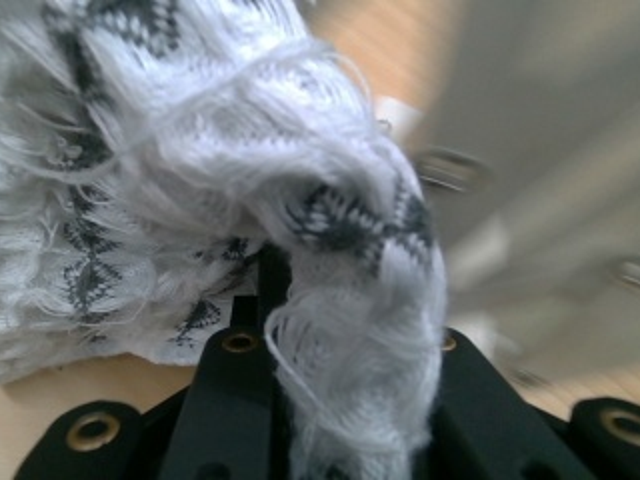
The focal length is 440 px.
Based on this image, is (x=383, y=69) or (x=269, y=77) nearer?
(x=269, y=77)

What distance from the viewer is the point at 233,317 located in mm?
93

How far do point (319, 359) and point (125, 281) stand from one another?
1.72 inches

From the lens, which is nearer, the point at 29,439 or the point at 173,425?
the point at 173,425

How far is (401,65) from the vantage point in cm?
25.8

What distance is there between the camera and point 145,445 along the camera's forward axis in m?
0.059

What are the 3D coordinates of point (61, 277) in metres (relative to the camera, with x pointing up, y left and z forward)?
(-0.007, 0.050, 0.078)

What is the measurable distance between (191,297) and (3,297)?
35 millimetres

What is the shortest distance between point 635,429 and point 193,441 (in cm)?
5.8

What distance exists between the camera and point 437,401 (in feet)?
0.212

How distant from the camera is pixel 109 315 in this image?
0.275ft

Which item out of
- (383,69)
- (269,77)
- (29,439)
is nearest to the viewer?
(269,77)

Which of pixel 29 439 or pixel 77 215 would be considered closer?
pixel 77 215

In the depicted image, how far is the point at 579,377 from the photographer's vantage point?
192 millimetres

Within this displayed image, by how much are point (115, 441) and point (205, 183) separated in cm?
3.7

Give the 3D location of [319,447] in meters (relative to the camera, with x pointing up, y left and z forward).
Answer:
(-0.030, 0.000, 0.062)

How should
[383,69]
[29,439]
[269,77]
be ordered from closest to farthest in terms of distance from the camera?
[269,77]
[29,439]
[383,69]

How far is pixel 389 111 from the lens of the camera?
0.765 feet

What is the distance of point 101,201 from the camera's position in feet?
0.240

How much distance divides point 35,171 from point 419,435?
73 mm

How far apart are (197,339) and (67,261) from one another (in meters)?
0.033

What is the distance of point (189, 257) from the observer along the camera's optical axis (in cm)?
8.4

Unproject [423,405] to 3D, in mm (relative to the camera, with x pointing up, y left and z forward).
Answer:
(-23, -14, 62)
